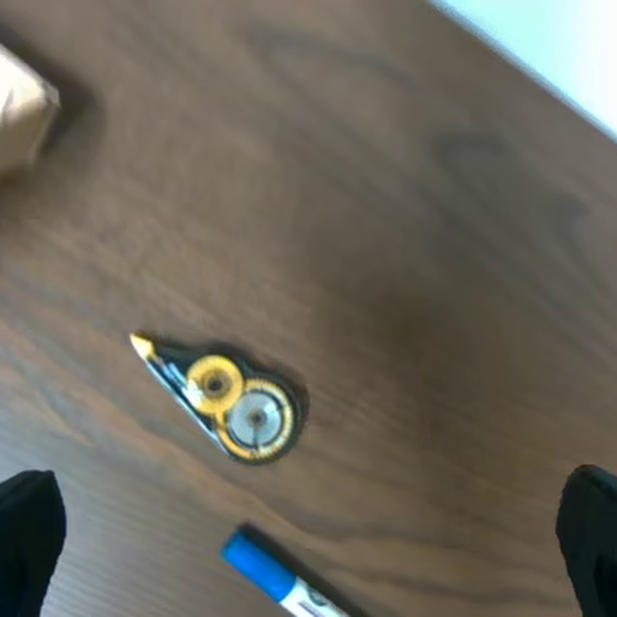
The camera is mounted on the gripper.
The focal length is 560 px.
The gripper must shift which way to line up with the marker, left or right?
left

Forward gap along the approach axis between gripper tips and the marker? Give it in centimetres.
11.9cm

